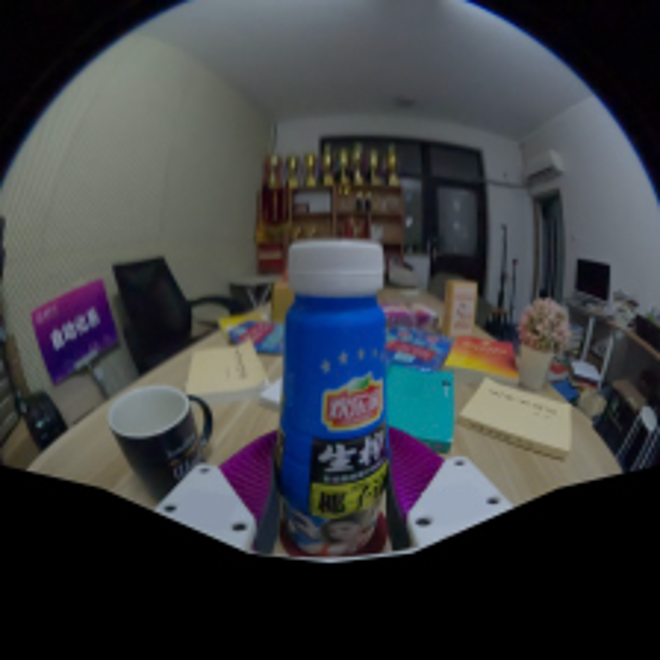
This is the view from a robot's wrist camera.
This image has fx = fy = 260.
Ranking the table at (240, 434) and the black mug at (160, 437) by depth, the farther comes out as the table.
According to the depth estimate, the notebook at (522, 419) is 26.7 cm from the camera.
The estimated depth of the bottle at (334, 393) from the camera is 8.7 cm.
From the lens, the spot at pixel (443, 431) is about 26.6 cm away.
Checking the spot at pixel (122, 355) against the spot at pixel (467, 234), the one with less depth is the spot at pixel (122, 355).
